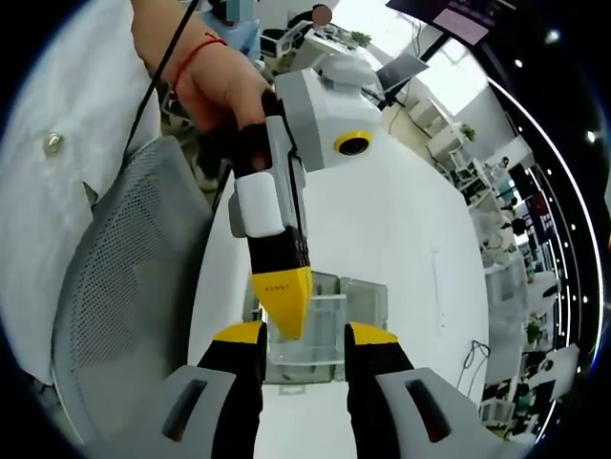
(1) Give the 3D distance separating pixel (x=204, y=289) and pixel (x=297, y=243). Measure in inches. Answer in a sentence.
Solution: I get 8.3 inches.
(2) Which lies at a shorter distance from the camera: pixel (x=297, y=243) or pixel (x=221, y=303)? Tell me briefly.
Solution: Going with pixel (x=297, y=243).
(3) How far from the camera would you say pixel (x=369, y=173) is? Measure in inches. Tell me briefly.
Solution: Approximately 20.3 inches.
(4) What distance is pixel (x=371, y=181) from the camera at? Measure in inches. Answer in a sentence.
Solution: It's roughly 19.9 inches from the lens.
